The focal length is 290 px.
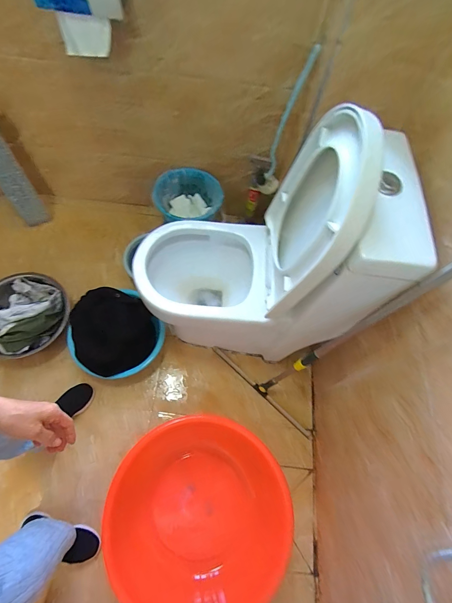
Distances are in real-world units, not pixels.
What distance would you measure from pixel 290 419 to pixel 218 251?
0.67m

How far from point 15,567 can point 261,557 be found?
648 millimetres

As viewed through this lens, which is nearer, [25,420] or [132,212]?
[25,420]

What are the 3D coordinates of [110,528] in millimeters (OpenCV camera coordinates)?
(-341, 669, 772)

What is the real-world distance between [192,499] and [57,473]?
1.561 ft

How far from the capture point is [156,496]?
898 millimetres

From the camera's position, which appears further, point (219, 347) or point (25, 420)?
point (219, 347)

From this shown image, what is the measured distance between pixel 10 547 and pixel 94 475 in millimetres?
347

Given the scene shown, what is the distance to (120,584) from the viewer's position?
0.70 metres

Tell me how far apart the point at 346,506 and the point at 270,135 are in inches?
49.69

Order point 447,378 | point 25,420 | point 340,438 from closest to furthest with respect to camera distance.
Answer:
point 25,420, point 447,378, point 340,438

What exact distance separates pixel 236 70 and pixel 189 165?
1.176 feet

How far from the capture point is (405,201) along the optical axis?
0.59 metres

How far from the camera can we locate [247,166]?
1.26 metres

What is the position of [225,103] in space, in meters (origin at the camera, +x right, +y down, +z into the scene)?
(-0.009, -0.681, 1.067)

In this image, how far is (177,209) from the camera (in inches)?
51.93

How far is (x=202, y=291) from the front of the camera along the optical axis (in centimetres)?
108.7

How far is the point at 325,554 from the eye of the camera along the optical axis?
2.819ft

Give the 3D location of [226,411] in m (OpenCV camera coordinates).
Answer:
(-0.004, 0.423, 1.050)

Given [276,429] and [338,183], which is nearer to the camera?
[338,183]

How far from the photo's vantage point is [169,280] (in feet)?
3.44

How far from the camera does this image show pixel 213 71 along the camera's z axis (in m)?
1.03

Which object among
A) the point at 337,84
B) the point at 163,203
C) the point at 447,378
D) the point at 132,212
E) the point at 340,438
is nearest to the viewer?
the point at 447,378
